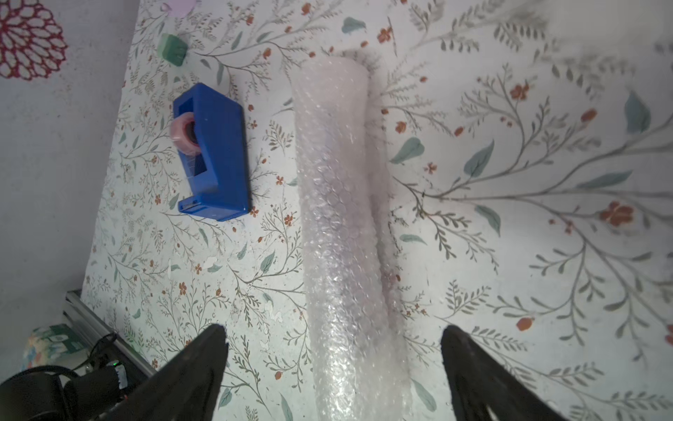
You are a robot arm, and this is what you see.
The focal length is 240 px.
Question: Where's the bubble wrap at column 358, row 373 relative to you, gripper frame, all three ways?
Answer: 1.8 cm to the right, 10.0 cm down, 4.6 cm forward

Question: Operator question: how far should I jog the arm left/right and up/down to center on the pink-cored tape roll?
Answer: 18.1 cm to the left, 3.2 cm up

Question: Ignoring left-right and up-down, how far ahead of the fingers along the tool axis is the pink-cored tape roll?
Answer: 22.0 cm

